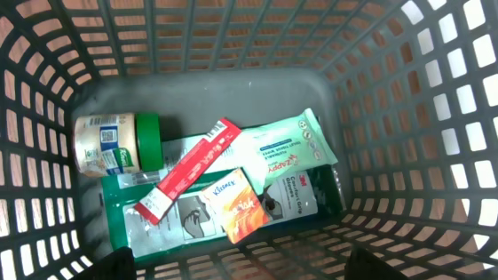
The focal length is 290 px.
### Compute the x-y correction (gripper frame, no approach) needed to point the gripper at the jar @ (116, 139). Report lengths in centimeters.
12 cm left / 4 cm down.

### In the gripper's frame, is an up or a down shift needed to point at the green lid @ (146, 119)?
Down.

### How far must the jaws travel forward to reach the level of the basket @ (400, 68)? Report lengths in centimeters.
26 cm.

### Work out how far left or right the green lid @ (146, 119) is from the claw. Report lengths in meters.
0.10 m left.

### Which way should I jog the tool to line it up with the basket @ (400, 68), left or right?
Right.

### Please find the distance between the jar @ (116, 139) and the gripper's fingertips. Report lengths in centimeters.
23 cm.

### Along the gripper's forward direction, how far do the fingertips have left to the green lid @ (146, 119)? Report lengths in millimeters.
220 mm.

